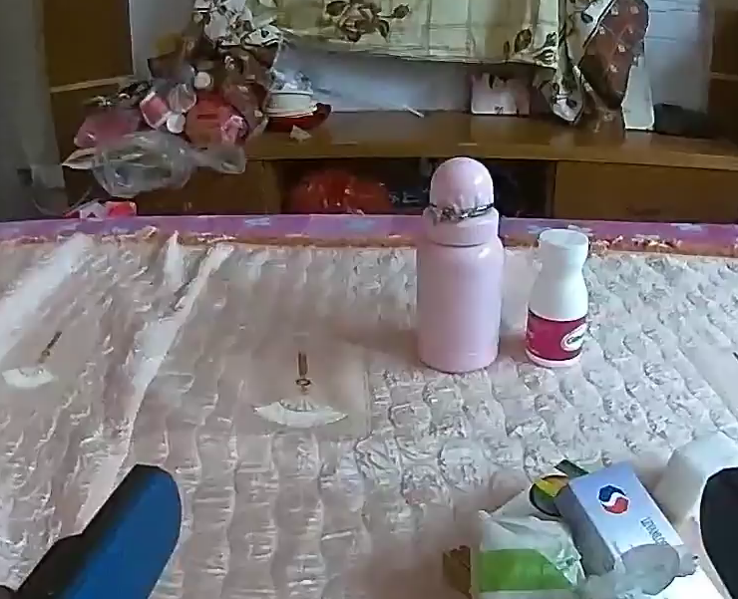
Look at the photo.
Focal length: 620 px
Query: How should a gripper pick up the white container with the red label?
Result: Grip its sides gently, keeping it upright
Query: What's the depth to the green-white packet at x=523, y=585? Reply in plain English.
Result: In camera coordinates, the green-white packet at x=523, y=585 has a depth of 10.0 inches.
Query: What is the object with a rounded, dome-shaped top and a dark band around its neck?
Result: A pink bottle
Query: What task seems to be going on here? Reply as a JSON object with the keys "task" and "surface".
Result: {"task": "picking up or sorting small items with a gripper", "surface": "quilted cover"}
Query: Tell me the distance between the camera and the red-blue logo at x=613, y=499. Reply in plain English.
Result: Looking through the camera, the red-blue logo at x=613, y=499 is about 11.5 inches away.
